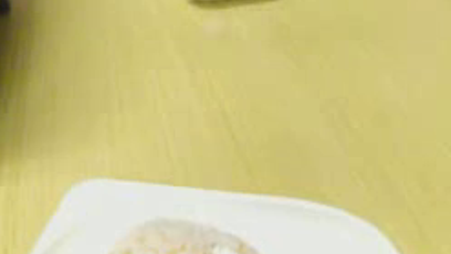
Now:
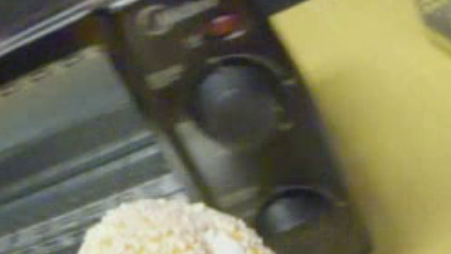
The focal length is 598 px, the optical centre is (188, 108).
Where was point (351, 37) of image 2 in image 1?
out of view
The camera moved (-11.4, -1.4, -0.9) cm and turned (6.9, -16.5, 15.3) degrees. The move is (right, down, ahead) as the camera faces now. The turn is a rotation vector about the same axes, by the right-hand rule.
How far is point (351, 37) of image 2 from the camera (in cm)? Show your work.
Match in image 1: out of view, so can't triangulate
Depth by eye: about 56.8 cm
